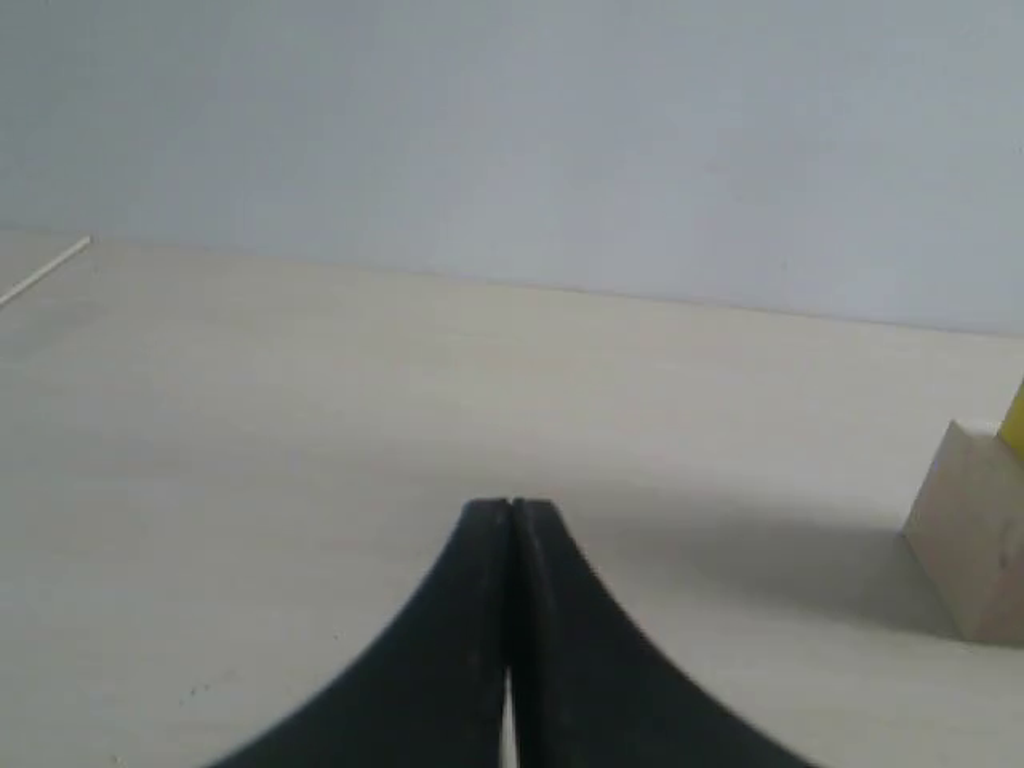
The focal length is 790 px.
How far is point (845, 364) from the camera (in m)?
0.621
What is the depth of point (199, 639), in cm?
33.0
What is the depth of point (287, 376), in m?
0.517
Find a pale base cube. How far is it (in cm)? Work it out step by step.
Location: (975, 535)
Edge pixels: (964, 426), (964, 636)
Size in pixels = 636 − 426 = 210 px
True size ≈ 9.9 cm
Depth = focal length × true size ÷ size in pixels = 790 × 9.9 ÷ 210 = 37.2 cm
